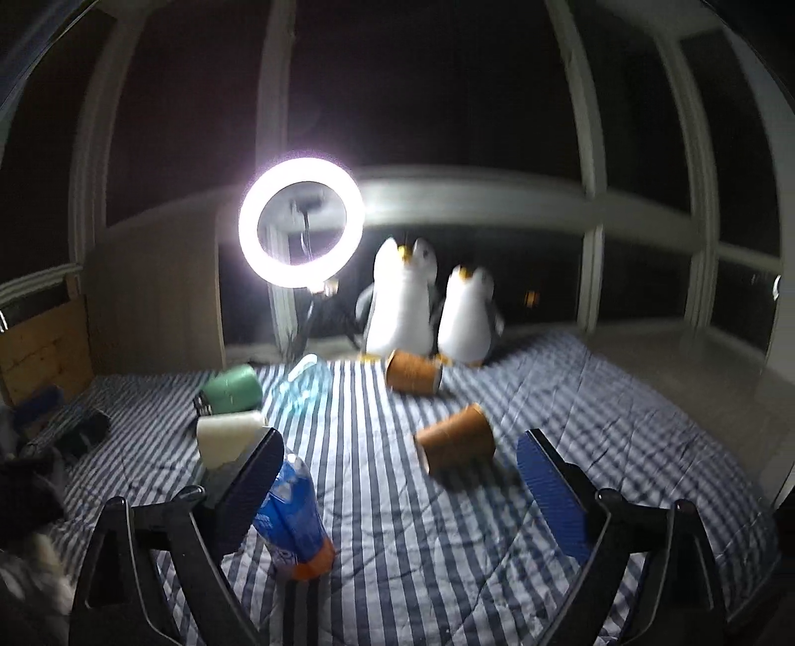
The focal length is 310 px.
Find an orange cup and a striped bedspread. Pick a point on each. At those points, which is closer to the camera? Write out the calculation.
Orange cup: at (462, 438), depth: about 34.8 cm
Striped bedspread: at (453, 559), depth: about 23.9 cm
Comparison: 23.9 < 34.8
Answer: striped bedspread
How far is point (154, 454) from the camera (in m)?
0.362
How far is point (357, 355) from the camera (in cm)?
76.9
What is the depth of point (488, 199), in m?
0.680
